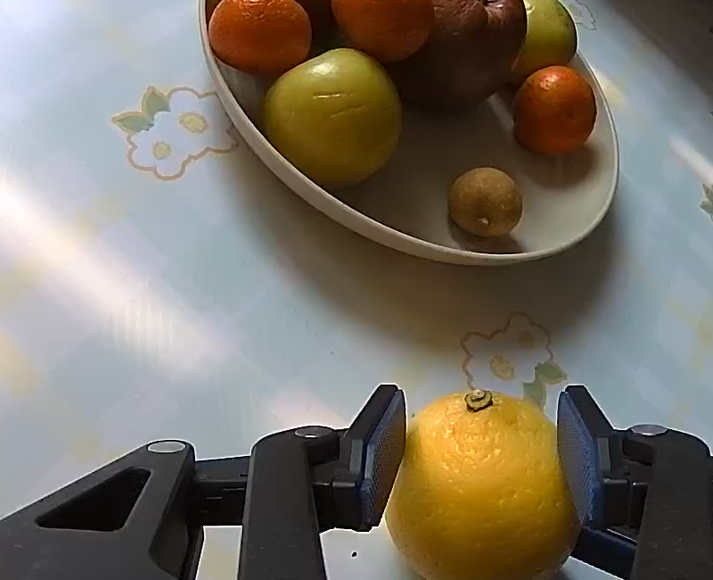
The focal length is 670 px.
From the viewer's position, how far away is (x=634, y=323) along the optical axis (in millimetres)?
276

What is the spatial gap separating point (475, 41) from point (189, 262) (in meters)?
0.13

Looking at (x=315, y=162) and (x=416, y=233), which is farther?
(x=416, y=233)

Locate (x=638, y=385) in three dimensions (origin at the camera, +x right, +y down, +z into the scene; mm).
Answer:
(117, 41, 260)

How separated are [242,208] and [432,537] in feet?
0.42

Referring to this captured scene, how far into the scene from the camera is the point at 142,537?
7.6cm

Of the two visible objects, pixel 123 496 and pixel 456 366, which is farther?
pixel 456 366

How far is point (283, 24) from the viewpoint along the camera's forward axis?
205mm

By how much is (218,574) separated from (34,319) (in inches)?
3.43

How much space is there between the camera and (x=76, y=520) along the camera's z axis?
3.31 inches

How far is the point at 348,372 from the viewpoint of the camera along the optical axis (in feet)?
0.70

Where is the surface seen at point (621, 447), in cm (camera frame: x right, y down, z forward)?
(4.4, 2.7, 10.4)

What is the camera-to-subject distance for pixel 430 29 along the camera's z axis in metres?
0.22

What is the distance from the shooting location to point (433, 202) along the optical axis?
10.00 inches

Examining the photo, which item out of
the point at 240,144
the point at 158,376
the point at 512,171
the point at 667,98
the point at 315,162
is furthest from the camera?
the point at 667,98

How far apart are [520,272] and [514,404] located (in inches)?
4.53

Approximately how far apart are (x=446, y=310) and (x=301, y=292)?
0.179 feet

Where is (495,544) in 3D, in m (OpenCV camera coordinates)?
(0.029, 0.056, 0.137)

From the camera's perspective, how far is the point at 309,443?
10.5 centimetres

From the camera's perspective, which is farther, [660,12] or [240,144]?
[660,12]

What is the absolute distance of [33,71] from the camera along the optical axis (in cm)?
21.2

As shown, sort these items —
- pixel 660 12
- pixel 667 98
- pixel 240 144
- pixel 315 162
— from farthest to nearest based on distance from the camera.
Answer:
pixel 660 12, pixel 667 98, pixel 240 144, pixel 315 162

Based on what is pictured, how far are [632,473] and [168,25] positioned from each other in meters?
0.23
